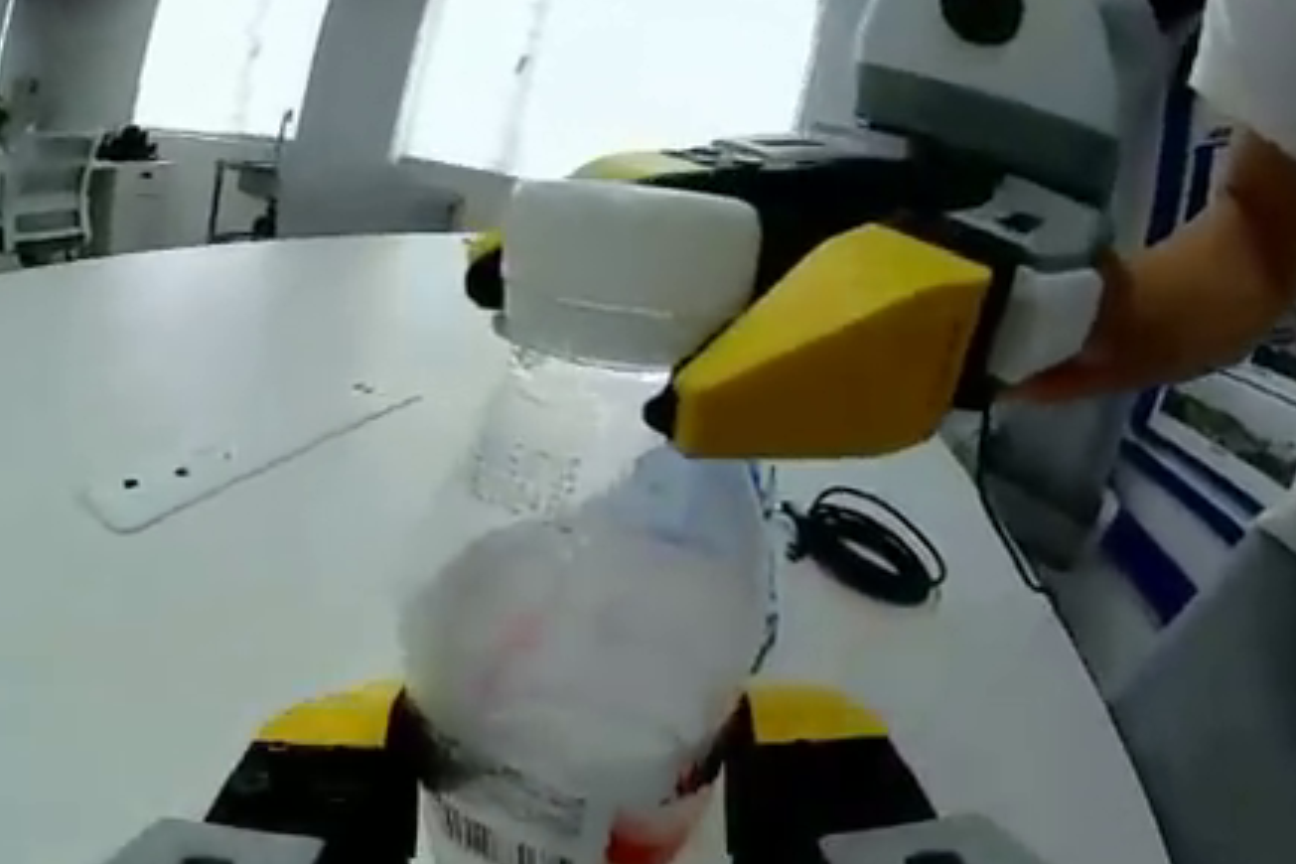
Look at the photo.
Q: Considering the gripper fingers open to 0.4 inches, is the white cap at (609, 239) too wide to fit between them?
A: yes
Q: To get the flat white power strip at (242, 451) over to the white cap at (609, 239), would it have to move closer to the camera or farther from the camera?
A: closer
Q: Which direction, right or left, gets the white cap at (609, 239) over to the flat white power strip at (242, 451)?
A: left
